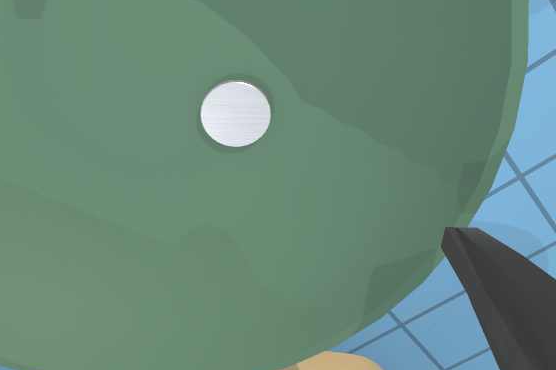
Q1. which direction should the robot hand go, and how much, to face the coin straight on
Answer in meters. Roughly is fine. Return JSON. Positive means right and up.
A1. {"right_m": 0.01, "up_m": 0.01}

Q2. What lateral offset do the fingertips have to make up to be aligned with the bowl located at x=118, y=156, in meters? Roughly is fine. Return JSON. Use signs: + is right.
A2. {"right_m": -0.02}

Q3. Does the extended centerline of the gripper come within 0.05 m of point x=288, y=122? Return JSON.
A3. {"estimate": true}

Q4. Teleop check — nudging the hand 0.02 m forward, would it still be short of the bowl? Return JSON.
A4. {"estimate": true}

